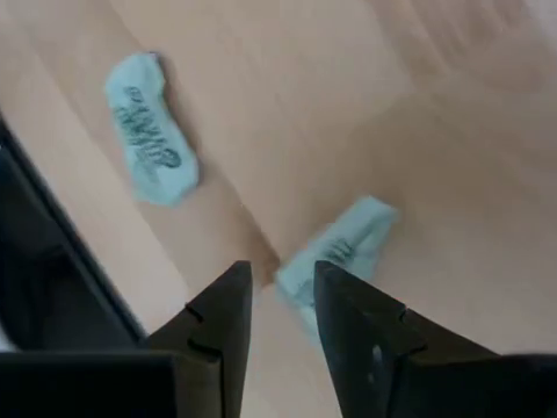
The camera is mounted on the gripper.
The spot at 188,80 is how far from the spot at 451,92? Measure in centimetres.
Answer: Looks like 8.3cm.
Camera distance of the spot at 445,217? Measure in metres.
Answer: It's 0.112m away.
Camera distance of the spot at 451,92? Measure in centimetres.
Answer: The depth is 10.1cm.
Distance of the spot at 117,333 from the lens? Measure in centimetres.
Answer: Maybe 19.3cm.
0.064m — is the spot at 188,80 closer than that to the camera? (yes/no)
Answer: no
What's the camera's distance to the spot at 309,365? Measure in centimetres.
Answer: Roughly 14.9cm.
